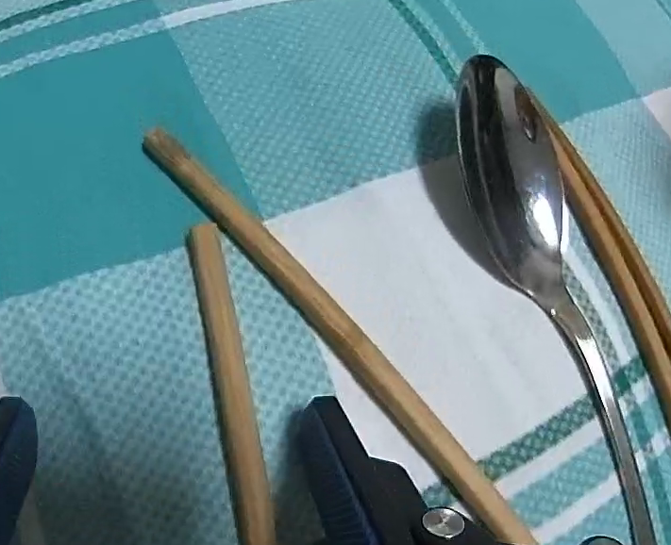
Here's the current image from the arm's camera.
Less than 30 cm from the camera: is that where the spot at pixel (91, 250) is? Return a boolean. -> True
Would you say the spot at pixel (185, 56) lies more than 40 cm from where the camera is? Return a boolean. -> False
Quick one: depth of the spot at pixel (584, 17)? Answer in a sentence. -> The spot at pixel (584, 17) has a depth from the camera of 21.6 cm.
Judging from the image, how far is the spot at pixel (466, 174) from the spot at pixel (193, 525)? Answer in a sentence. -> The straight-line distance between the spot at pixel (466, 174) and the spot at pixel (193, 525) is 10.4 cm.
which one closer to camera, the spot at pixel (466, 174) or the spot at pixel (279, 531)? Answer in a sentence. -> Of the spot at pixel (466, 174) and the spot at pixel (279, 531), nearest the camera position is the spot at pixel (279, 531).
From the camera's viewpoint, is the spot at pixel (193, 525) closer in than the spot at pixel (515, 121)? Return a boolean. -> True
